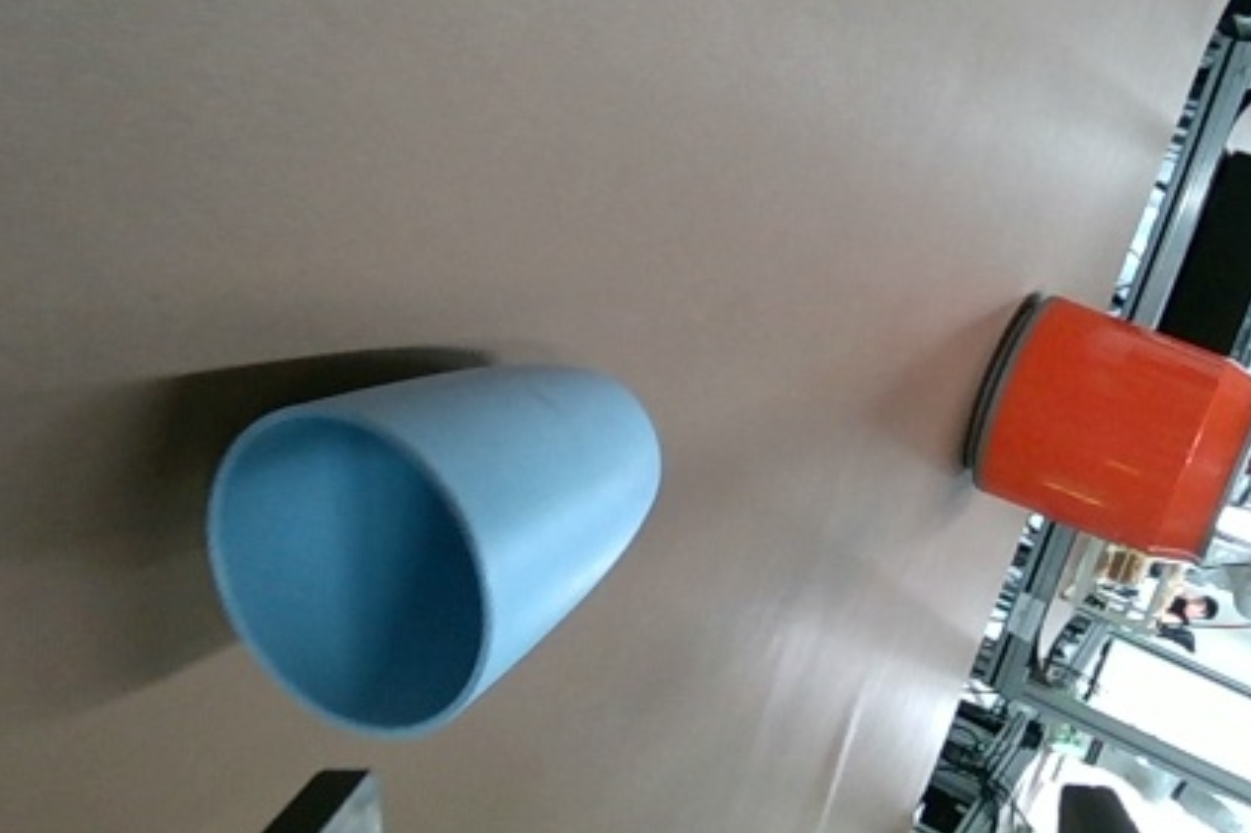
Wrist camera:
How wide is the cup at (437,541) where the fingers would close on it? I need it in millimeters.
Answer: roughly 73 millimeters
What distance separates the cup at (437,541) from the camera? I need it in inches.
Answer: roughly 12.5 inches
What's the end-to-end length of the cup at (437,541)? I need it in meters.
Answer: roughly 0.106 meters
